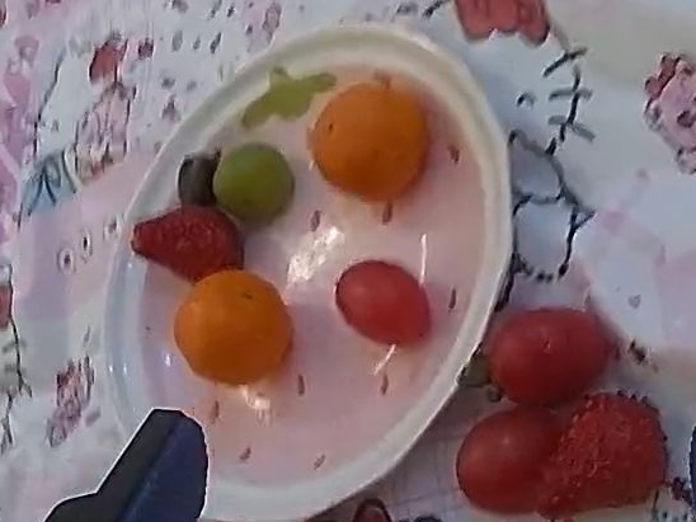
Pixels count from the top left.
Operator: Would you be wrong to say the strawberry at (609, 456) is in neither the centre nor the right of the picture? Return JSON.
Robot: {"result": "yes"}
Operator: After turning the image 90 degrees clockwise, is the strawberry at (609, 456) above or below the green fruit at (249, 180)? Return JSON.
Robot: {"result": "below"}
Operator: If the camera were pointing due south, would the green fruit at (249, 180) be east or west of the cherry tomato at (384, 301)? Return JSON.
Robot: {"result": "east"}
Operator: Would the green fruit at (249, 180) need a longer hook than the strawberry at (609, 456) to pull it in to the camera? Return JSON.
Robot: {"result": "yes"}
